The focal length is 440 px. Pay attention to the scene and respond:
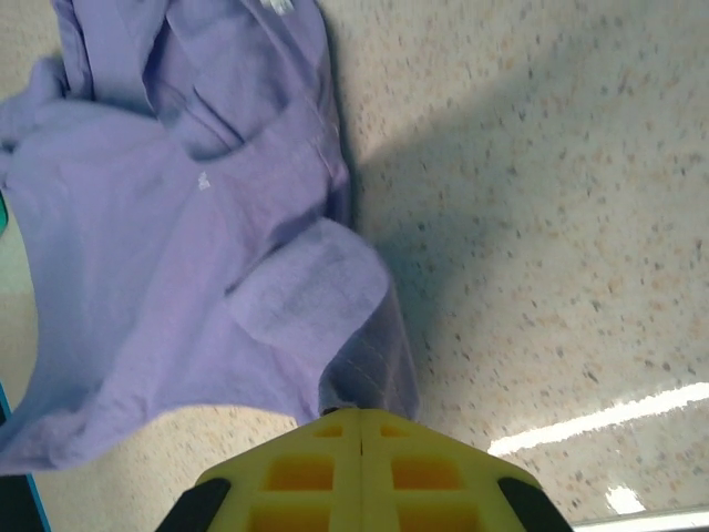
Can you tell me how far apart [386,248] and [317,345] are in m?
0.06

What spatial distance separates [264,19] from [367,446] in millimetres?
228

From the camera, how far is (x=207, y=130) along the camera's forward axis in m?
0.25

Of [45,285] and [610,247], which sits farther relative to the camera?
[45,285]

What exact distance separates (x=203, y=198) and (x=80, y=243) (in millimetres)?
211

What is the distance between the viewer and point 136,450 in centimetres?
43.4

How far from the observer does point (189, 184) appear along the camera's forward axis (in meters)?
0.31

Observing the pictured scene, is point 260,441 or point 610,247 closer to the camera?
point 610,247

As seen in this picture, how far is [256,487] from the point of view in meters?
0.06

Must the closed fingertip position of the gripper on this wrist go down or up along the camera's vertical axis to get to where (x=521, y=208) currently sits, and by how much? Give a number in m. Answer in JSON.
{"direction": "up", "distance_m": 0.061}

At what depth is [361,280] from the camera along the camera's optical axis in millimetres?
212

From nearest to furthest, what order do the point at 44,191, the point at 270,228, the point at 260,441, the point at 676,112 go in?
the point at 676,112 → the point at 270,228 → the point at 260,441 → the point at 44,191

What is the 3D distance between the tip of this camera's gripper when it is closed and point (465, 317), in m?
0.13

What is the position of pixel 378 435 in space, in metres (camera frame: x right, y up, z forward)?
(0.004, -0.029, 0.077)

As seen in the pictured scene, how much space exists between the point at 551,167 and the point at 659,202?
0.04 metres

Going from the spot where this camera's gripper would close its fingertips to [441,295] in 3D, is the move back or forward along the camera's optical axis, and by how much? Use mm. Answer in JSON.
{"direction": "forward", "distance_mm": 121}

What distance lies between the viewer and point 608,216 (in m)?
0.17

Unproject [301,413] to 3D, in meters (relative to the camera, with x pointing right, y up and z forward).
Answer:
(-0.034, -0.091, 0.275)

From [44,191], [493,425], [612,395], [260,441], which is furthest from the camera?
[44,191]

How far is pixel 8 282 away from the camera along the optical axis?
22.99 inches

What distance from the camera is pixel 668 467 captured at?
6.65 inches

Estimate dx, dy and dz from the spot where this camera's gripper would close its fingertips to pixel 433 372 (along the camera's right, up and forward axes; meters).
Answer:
(0.038, -0.018, 0.130)

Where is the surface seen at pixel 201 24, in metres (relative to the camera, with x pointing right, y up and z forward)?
(-0.092, 0.146, 0.255)

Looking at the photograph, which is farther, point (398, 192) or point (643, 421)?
point (398, 192)

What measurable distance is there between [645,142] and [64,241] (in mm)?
499

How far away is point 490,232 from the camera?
0.20 meters

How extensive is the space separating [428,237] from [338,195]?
0.05 metres
